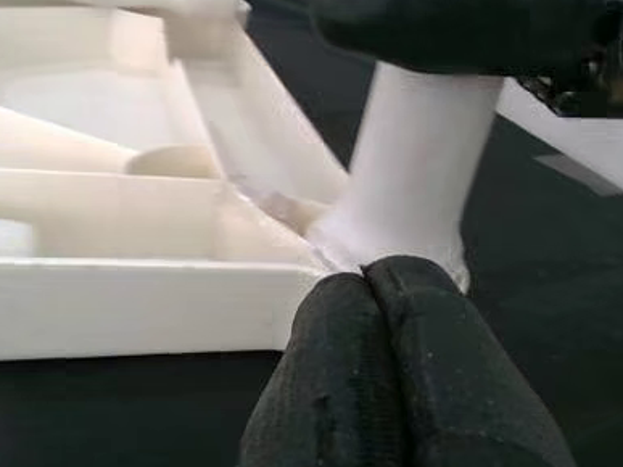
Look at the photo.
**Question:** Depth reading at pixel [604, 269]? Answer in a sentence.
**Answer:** I'd say 35.4 centimeters.

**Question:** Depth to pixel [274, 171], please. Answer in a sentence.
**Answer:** I'd estimate 33.9 centimeters.

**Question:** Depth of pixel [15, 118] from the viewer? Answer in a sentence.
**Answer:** The depth is 24.4 centimeters.

